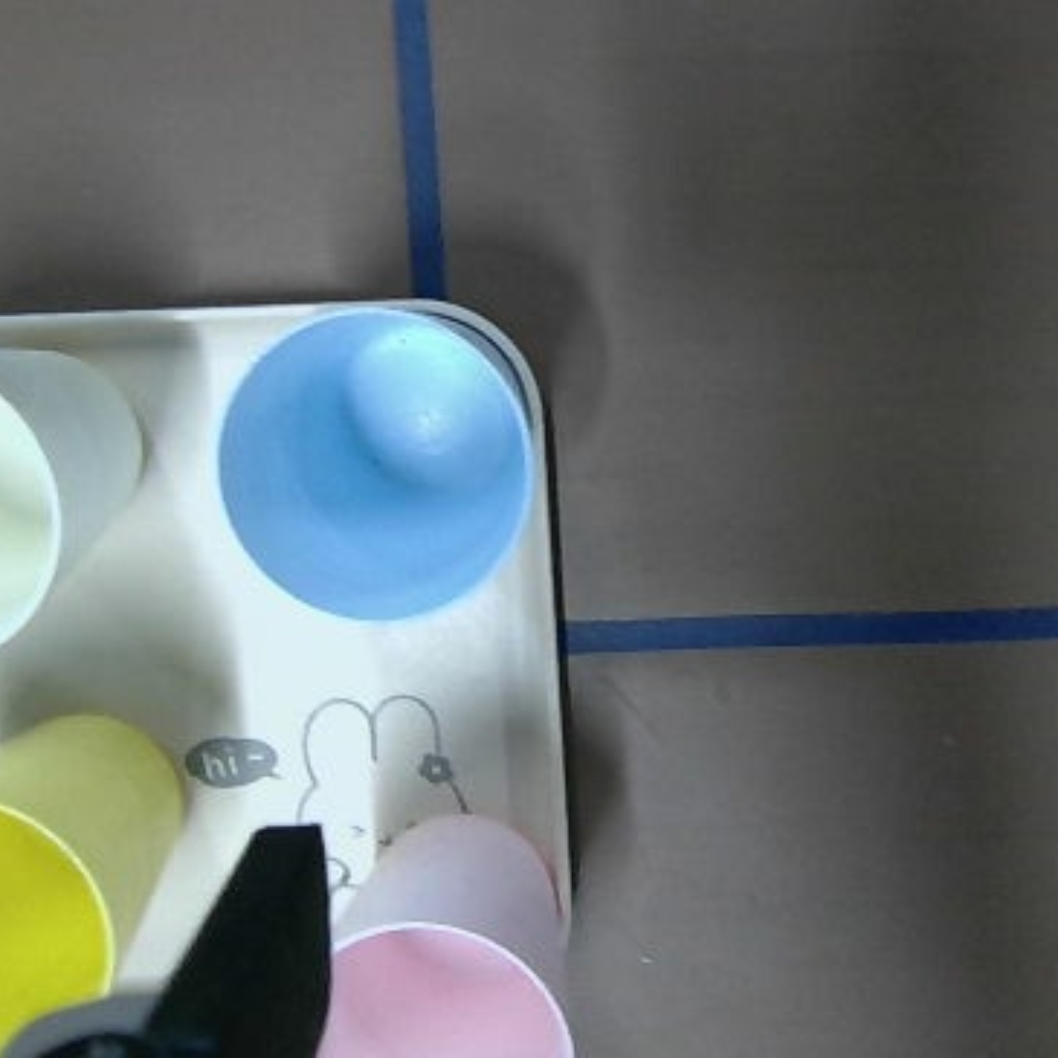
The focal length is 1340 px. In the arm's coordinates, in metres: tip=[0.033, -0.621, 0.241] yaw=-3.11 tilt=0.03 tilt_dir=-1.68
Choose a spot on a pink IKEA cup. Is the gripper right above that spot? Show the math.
Pink IKEA cup: pixel (468, 905)
Spot straight below the gripper: (689, 489)
Gap right in the image ≈ -0.062 m
Gap up in the image ≈ -0.098 m
Image right, in the arm's axes = (cos(yaw), sin(yaw)) = (cos(-3.11), sin(-3.11)) = (-1.000, -0.032)
Image up, in the arm's axes = (-sin(yaw), cos(yaw)) = (0.032, -1.000)
Move = gap right × image right + gap up × image up = -0.062 × (-1.000, -0.032) + (-0.098) × (0.032, -1.000) = (0.059, 0.100) m
New position = tip + move = (0.033, -0.621) + (0.059, 0.100) = (0.092, -0.521) m
Distance to move = √(0.059² + 0.100²) = 0.116 m
Lined up (within 0.02 m)? 0.116 ≥ 0.02, so no
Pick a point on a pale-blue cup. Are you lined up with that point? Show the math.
Pale-blue cup: pixel (378, 450)
Spot straight below the gripper: (689, 489)
Gap right in the image ≈ -0.094 m
Gap up in the image ≈ 0.014 m
Image right, in the arm's axes = (cos(yaw), sin(yaw)) = (cos(-3.11), sin(-3.11)) = (-1.000, -0.032)
Image up, in the arm's axes = (-sin(yaw), cos(yaw)) = (0.032, -1.000)
Move = gap right × image right + gap up × image up = -0.094 × (-1.000, -0.032) + 0.014 × (0.032, -1.000) = (0.094, -0.011) m
New position = tip + move = (0.033, -0.621) + (0.094, -0.011) = (0.127, -0.632) m
Distance to move = √(0.094² + (-0.011)²) = 0.095 m
Lined up (within 0.02 m)? 0.095 ≥ 0.02, so no
